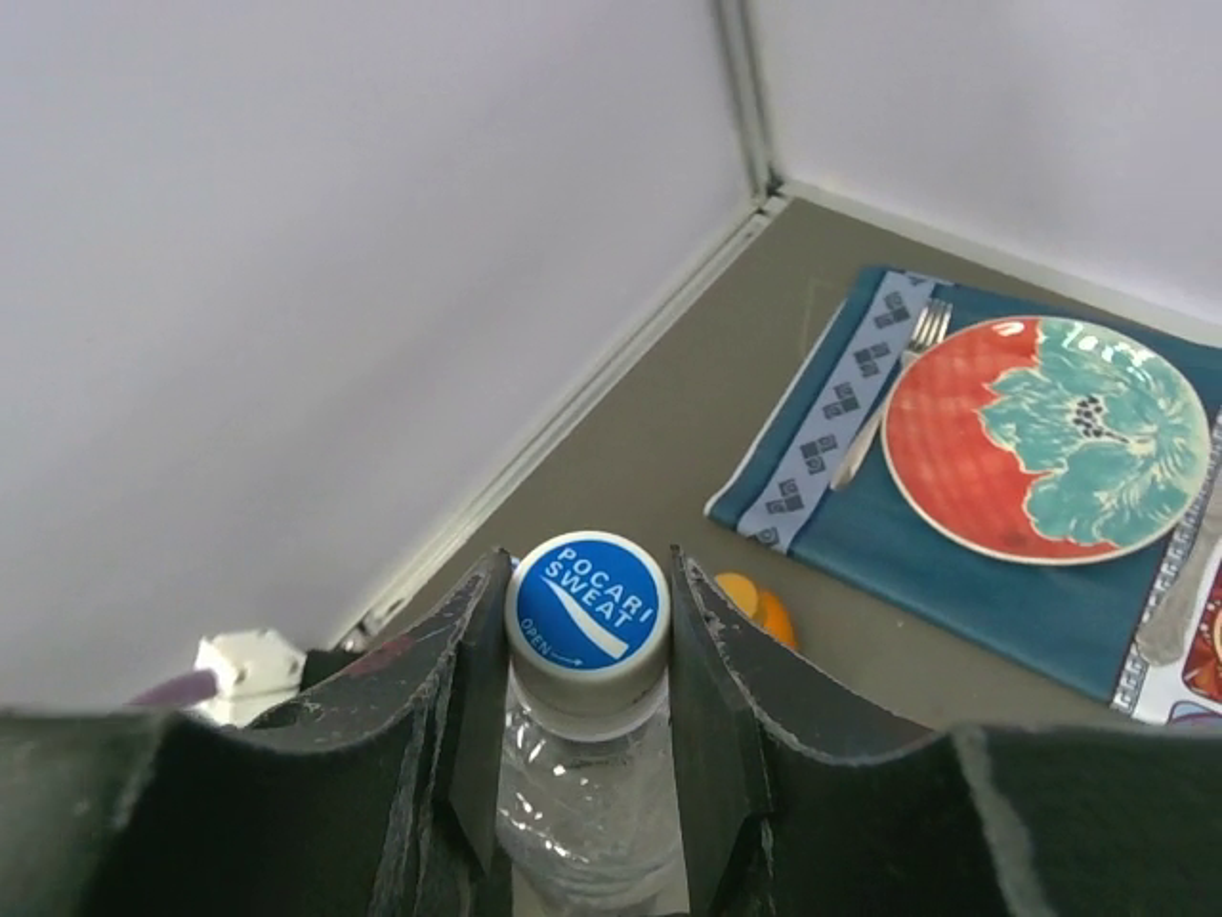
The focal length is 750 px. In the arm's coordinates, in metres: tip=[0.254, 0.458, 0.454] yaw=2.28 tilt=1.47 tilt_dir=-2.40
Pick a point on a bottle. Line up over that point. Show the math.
Bottle: pixel (579, 721)
Spot straight below the gripper: (797, 846)
Gap right in the picture ~ 0.004 m
Gap up in the picture ~ -0.037 m (measured in the arm's xy plane; from this camera angle, the point appears above the landing spot)
Picture right, in the arm's axes = (cos(yaw), sin(yaw)) = (cos(2.28), sin(2.28)) = (-0.651, 0.759)
Picture up, in the arm's axes = (-sin(yaw), cos(yaw)) = (-0.759, -0.651)
Move = gap right * picture right + gap up * picture up = 0.004 * (-0.651, 0.759) + (-0.037) * (-0.759, -0.651) = (0.025, 0.027) m
Target = tip + move = (0.254, 0.458) + (0.025, 0.027) = (0.279, 0.485) m
Length of the move = sqrt(0.025**2 + 0.027**2) = 0.037 m
Lined up to begin with (within 0.02 m)? 0.037 >= 0.02, so no
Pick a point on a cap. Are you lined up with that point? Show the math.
Cap: pixel (562, 583)
Spot straight below the gripper: (797, 846)
Gap right in the picture ~ 0.003 m
Gap up in the picture ~ -0.016 m (measured in the arm's xy plane; from this camera angle, the point appears above the landing spot)
Picture right, in the arm's axes = (cos(yaw), sin(yaw)) = (cos(2.28), sin(2.28)) = (-0.651, 0.759)
Picture up, in the arm's axes = (-sin(yaw), cos(yaw)) = (-0.759, -0.651)
Move = gap right * picture right + gap up * picture up = 0.003 * (-0.651, 0.759) + (-0.016) * (-0.759, -0.651) = (0.010, 0.013) m
Target = tip + move = (0.254, 0.458) + (0.010, 0.013) = (0.264, 0.471) m
Length of the move = sqrt(0.010**2 + 0.013**2) = 0.016 m
Lined up (within 0.02 m)? 0.016 < 0.02, so yes
